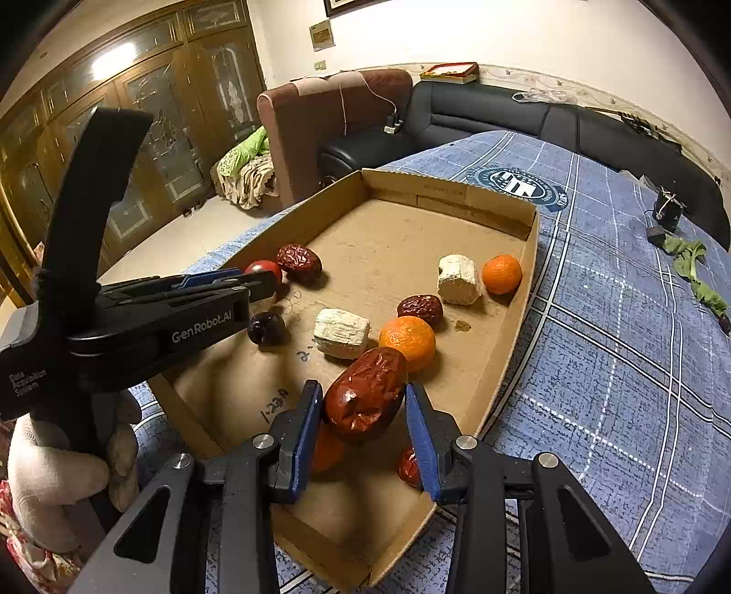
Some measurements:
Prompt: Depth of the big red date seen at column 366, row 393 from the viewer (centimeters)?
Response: 10.9 centimeters.

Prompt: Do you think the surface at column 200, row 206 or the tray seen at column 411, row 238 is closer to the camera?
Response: The tray seen at column 411, row 238 is the nearer one.

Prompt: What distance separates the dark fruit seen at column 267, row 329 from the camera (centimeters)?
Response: It's about 18.0 centimeters away.

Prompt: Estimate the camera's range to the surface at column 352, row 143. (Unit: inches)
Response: Depth: 50.0 inches.

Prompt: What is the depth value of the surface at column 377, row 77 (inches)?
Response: 47.6 inches from the camera.

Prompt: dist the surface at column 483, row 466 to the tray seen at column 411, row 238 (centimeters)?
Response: Straight line: 21.9 centimeters.

